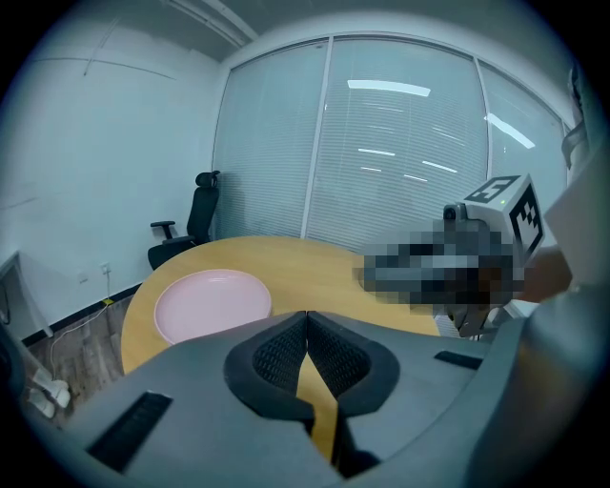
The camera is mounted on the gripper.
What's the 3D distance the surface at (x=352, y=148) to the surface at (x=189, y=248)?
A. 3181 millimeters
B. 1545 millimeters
B
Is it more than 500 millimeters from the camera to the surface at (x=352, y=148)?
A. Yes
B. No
A
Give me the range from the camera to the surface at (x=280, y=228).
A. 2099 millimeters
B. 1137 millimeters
B
